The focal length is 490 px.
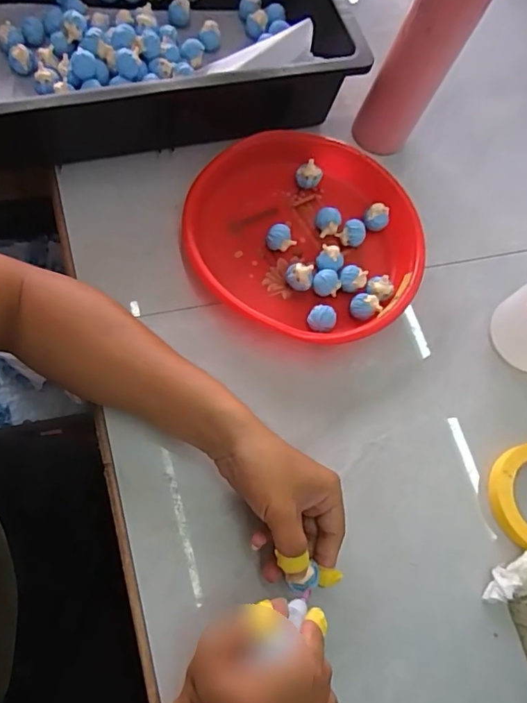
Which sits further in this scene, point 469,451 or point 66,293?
point 469,451

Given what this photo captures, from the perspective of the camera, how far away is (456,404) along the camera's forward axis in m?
0.539

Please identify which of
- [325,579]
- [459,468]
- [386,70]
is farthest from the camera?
[386,70]

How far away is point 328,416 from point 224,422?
14.4cm

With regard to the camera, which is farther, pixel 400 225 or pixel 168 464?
pixel 400 225

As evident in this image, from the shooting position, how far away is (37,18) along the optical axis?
57.2 centimetres

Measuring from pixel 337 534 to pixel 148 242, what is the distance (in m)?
0.354

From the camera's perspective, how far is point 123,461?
0.440 metres

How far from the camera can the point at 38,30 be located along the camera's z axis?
22.55 inches

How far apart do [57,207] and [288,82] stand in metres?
0.273

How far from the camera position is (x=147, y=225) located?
1.784 feet

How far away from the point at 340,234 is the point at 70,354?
0.323m

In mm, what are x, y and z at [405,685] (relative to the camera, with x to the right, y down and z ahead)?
(121, 292, 416)

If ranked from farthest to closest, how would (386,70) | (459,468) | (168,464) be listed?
(386,70)
(459,468)
(168,464)

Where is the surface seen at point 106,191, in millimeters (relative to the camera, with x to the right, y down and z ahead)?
(-179, -176, 551)

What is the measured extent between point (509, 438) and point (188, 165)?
1.477 feet

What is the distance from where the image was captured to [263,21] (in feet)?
2.149

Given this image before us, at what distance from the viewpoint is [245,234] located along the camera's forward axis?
0.561 meters

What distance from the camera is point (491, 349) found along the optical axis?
0.569 meters

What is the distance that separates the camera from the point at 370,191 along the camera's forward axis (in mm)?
597

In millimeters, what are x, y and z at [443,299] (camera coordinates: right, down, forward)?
(194, -53, 589)

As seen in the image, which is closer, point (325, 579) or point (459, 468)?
point (325, 579)

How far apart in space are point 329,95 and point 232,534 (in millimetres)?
476
